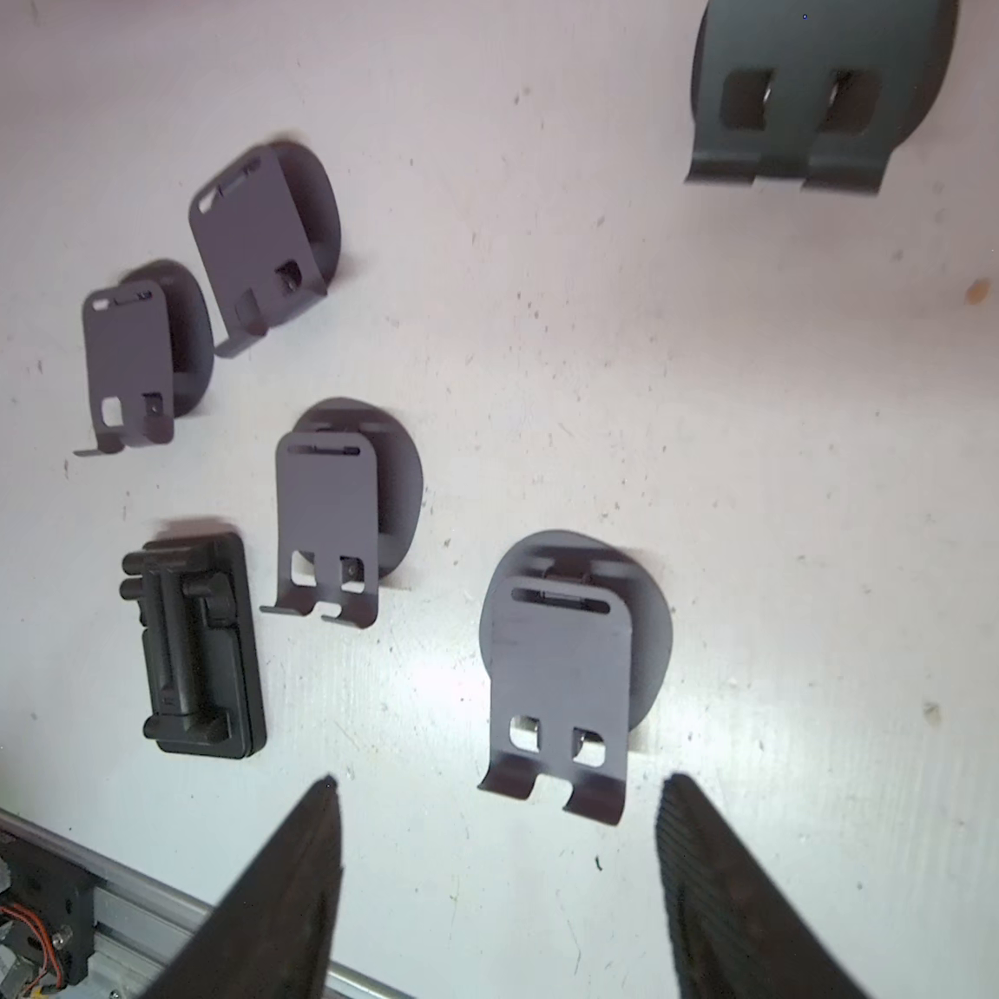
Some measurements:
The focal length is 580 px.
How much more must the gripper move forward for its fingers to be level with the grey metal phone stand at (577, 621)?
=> 12.8 centimeters
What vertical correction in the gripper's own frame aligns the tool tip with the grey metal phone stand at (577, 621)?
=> 6.8 centimeters down
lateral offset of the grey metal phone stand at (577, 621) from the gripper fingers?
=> 2.7 centimeters right
